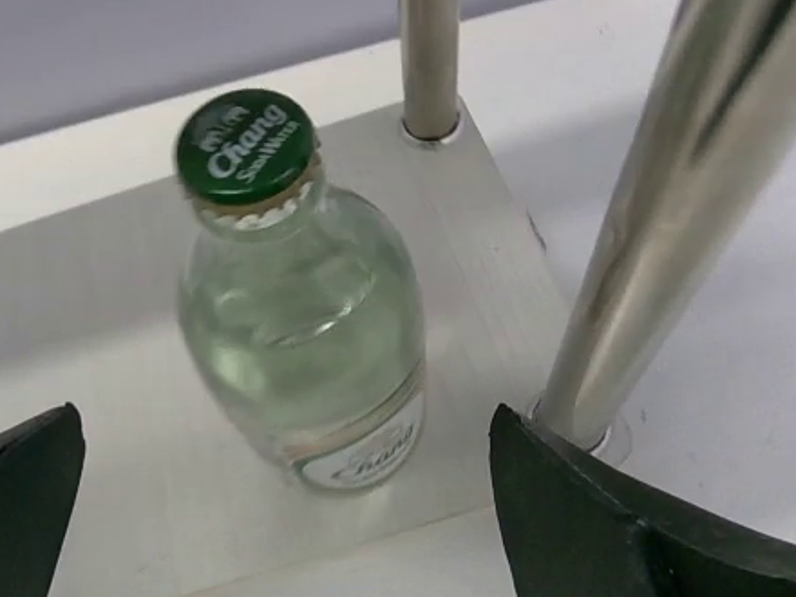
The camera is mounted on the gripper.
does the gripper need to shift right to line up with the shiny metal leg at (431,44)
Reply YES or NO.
YES
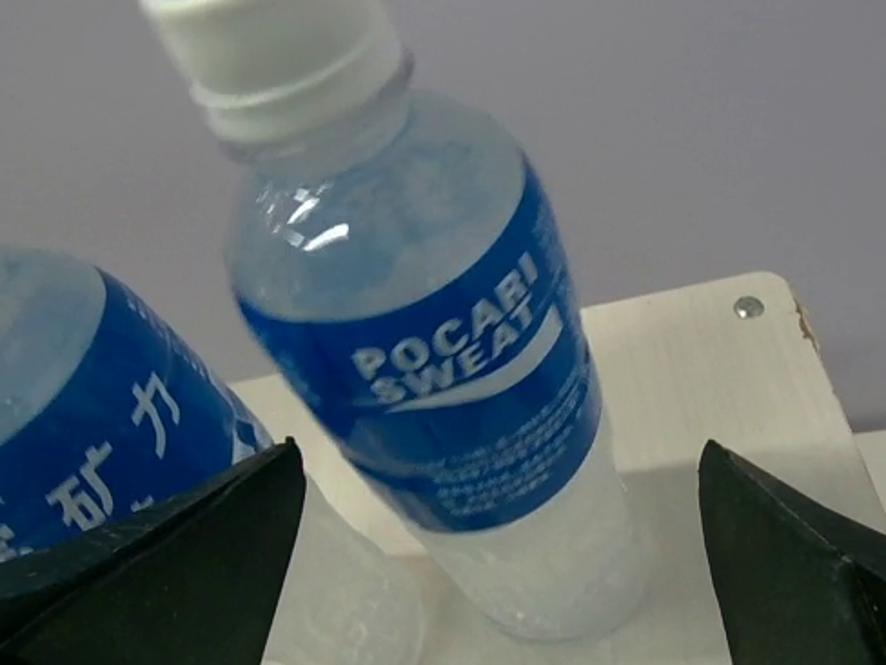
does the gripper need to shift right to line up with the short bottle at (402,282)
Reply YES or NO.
NO
